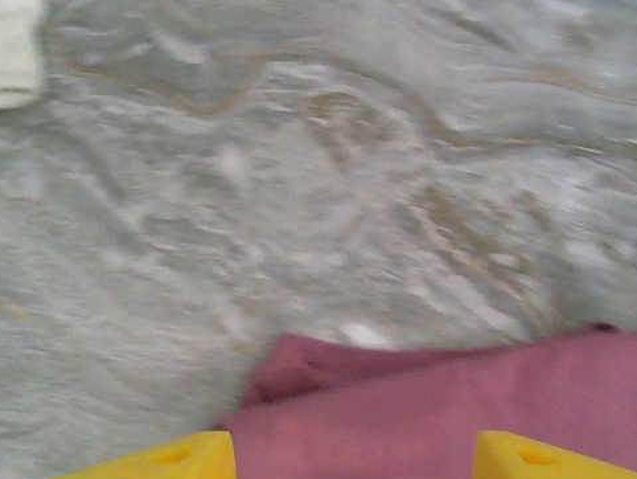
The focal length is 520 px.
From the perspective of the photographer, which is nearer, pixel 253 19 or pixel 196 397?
pixel 196 397

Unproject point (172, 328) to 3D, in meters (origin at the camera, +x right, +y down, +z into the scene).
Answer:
(-0.064, 0.039, 0.229)

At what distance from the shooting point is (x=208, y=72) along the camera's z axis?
0.276 m

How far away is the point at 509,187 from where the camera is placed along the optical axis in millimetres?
308

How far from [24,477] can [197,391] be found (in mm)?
70

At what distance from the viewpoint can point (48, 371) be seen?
0.211 m

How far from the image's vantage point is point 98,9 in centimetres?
27.0

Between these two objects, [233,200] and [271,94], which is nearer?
[233,200]

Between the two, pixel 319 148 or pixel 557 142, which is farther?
pixel 557 142

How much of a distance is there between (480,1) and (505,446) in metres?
0.346

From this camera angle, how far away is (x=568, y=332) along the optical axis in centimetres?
28.7

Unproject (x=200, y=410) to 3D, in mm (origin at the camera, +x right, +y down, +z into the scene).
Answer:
(-51, 73, 221)

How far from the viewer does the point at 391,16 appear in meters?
0.325

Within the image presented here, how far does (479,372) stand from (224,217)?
0.144 meters

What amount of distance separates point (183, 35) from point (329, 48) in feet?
0.266

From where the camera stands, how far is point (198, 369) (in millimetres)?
227

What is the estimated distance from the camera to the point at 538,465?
0.237 feet

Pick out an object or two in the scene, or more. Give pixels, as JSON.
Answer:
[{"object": "folded maroon t-shirt", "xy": [465, 451]}]
